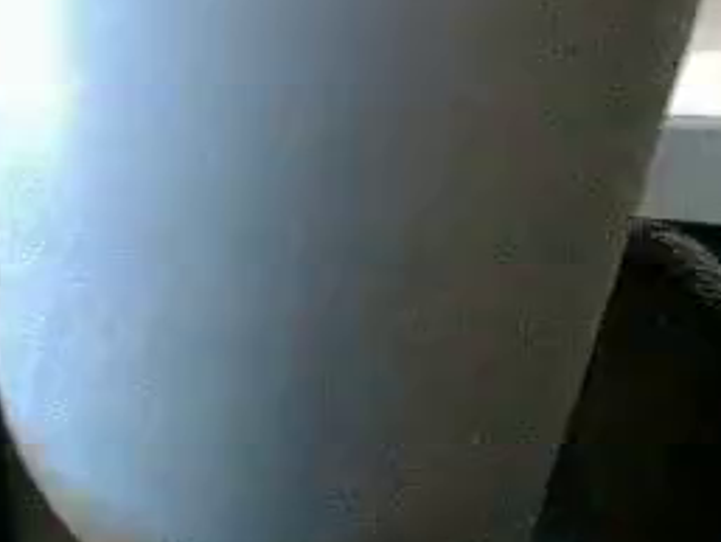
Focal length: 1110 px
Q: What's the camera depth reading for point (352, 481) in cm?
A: 6.8 centimetres.
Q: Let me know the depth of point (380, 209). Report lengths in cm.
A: 5.8 centimetres.
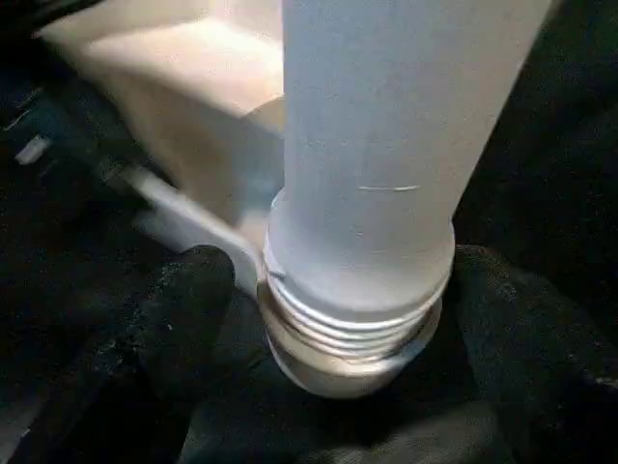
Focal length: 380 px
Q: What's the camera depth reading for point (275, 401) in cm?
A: 13.4 centimetres.
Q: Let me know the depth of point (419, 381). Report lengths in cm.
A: 13.9 centimetres.
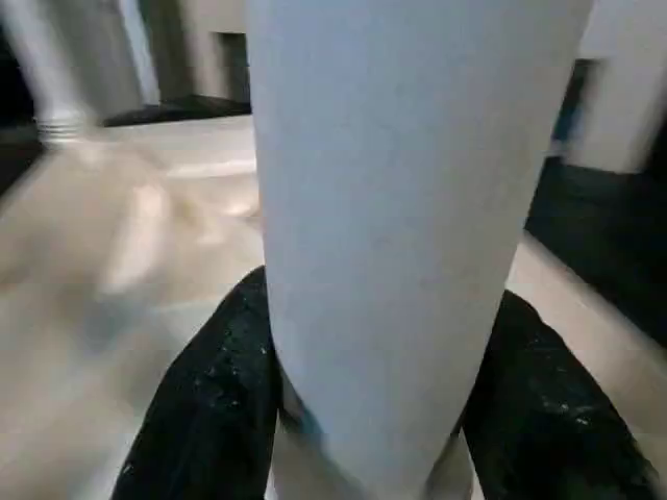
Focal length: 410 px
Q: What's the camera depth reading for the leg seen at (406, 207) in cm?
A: 5.0 centimetres.
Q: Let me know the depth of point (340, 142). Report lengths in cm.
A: 4.9 centimetres.
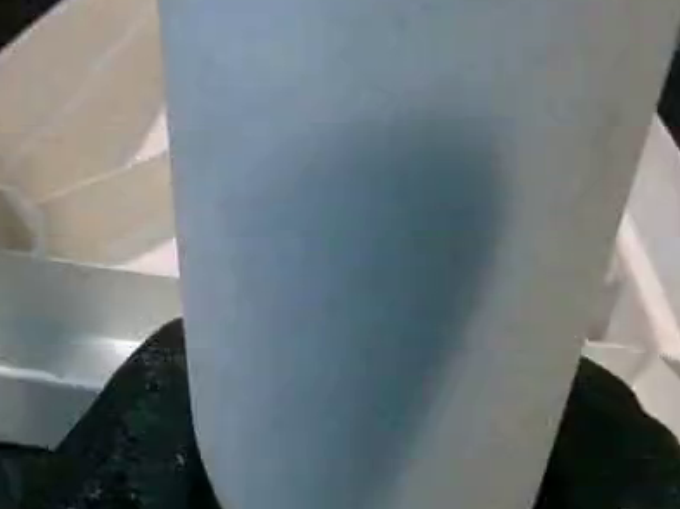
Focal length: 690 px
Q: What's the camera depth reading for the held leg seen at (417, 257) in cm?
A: 5.3 centimetres.
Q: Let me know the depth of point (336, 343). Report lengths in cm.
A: 5.6 centimetres.
